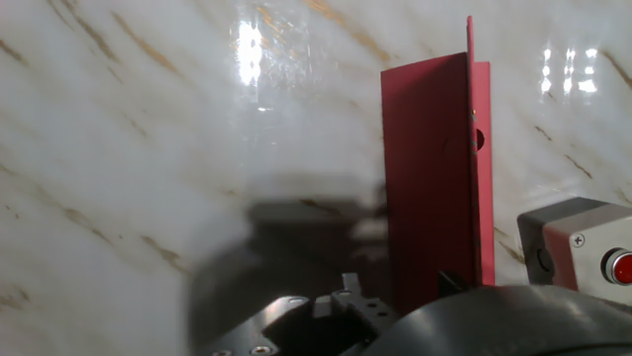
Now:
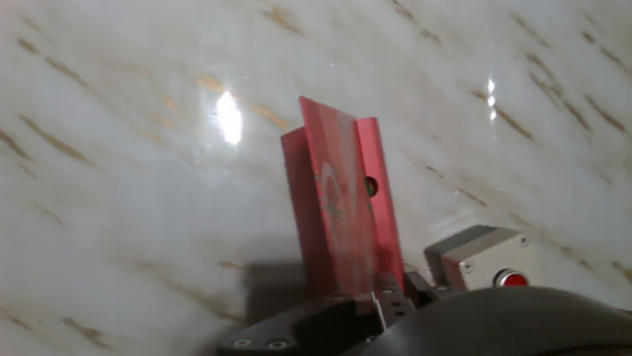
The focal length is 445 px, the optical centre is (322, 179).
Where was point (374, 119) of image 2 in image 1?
[488, 64]
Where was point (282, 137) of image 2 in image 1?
[383, 73]
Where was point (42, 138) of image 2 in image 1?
[132, 41]
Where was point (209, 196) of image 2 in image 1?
[297, 127]
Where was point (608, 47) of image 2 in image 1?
out of view
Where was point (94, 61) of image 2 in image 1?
out of view
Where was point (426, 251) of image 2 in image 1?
[519, 218]
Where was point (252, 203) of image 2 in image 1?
[340, 141]
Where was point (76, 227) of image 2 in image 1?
[159, 142]
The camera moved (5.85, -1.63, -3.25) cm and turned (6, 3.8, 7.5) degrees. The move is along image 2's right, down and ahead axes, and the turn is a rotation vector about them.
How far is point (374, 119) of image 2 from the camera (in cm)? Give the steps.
In image 1: (488, 64)
Lens distortion: small
With the camera's turn undone = (488, 64) rotated by (-6, -3.8, -7.5) degrees = (439, 97)
Disparity in x = 439 - 374 = 65 px
Pixels from centre = 439 - 322 = 117 px
Depth = (focal length * move right - pixels from centre * move ahead) / disparity = (445 * 5.85 - 117 * (-3.25)) / 65 = (2603.25 - (-380.25)) / 65 = 2983.5 / 65 = 45.9 cm
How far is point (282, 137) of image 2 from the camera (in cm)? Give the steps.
In image 1: (383, 73)
Lens distortion: small
With the camera's turn undone = (383, 73) rotated by (-6, -3.8, -7.5) degrees = (341, 117)
Disparity in x = 341 - 282 = 59 px
Pixels from centre = 341 - 322 = 19 px
Depth = (focal length * move right - pixels from centre * move ahead) / disparity = (445 * 5.85 - 19 * (-3.25)) / 59 = (2603.25 - (-61.75)) / 59 = 2665 / 59 = 45.2 cm
